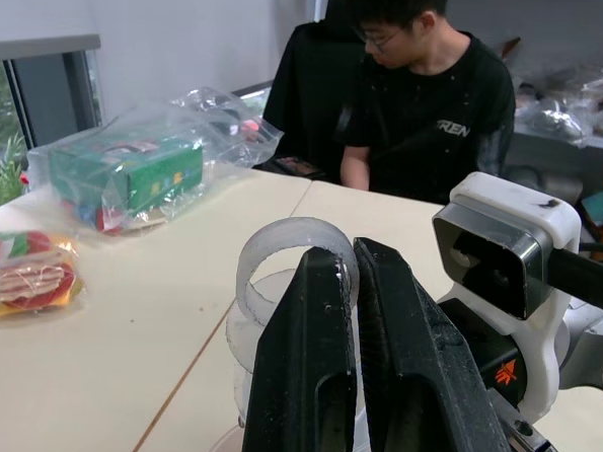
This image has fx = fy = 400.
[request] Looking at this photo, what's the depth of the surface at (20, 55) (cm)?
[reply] 72.0
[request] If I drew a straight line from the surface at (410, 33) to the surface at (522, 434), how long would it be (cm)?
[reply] 83.2
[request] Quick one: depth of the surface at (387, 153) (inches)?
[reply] 36.9
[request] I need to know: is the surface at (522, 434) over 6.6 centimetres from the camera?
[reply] Yes
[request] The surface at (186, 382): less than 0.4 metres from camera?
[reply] Yes
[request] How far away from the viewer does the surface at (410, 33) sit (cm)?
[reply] 80.6
